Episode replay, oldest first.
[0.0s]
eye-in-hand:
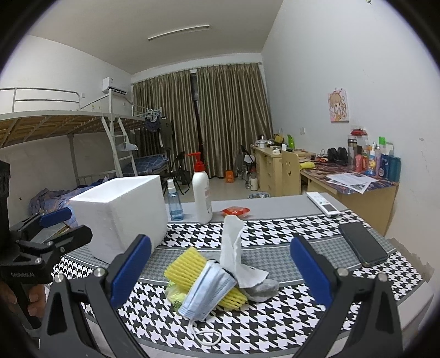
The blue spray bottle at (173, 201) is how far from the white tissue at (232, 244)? 329 mm
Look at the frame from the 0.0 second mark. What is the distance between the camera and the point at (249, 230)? 426 mm
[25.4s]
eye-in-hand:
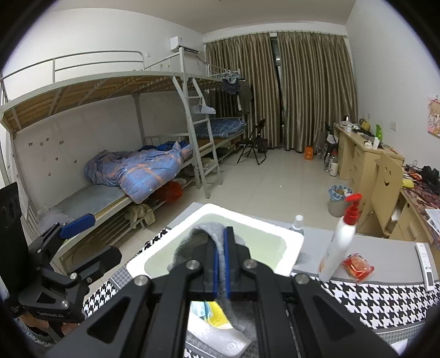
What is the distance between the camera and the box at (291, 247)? 189 mm
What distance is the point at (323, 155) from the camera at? 2800 mm
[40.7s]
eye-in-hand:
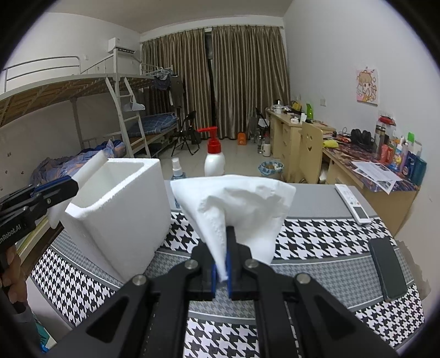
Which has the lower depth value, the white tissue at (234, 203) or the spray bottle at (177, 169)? the white tissue
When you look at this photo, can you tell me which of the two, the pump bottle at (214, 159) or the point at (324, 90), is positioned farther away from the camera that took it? the point at (324, 90)
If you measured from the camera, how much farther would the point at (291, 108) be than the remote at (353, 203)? 2122 mm
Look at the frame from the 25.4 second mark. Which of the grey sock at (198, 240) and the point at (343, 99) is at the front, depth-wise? the grey sock at (198, 240)
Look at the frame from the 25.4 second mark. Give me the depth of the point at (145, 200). 1749 mm
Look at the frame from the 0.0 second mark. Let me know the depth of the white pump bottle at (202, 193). 453 mm
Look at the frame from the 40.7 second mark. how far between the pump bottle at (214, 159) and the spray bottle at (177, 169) 106 mm
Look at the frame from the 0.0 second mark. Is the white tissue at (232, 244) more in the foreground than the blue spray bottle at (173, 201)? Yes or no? yes
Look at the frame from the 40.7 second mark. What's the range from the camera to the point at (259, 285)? 62 mm
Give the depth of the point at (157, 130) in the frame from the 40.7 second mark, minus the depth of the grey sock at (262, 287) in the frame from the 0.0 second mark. 2647 mm
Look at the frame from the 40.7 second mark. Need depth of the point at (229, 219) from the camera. 107 mm
